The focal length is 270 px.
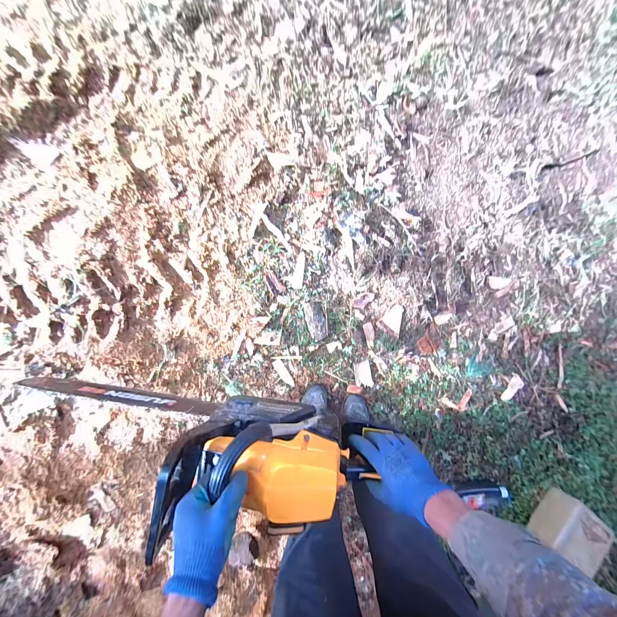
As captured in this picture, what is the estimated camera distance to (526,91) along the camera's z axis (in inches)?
46.59

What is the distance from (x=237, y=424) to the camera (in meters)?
0.474

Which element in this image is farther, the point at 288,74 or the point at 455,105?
the point at 455,105

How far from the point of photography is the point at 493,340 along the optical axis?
3.868 ft

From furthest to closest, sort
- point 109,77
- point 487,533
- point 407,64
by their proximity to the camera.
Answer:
point 407,64, point 109,77, point 487,533

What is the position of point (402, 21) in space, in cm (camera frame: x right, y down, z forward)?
(39.6, -120.6, 111.6)

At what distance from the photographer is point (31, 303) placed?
840mm

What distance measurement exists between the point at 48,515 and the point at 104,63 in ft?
5.060

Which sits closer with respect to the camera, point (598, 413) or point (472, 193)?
point (472, 193)

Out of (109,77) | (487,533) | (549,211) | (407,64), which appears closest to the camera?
(487,533)

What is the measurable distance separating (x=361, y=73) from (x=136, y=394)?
4.606ft

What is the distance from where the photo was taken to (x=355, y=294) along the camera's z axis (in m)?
1.046

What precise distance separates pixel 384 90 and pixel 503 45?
0.587m

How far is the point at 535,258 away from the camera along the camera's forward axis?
1217 millimetres

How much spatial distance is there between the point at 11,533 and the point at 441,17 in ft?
8.165

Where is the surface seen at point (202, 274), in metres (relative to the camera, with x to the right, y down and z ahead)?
(-0.371, -0.119, 0.932)

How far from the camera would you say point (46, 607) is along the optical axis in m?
0.876

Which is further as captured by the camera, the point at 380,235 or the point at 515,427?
the point at 515,427

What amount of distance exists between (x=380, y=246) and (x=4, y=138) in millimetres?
1322

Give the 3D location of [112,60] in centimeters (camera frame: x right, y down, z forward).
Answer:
(-69.8, -88.5, 94.6)

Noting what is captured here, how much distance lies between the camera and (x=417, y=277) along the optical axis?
1.068 m

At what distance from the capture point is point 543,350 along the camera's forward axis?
4.028 feet

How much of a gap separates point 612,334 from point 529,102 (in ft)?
3.841
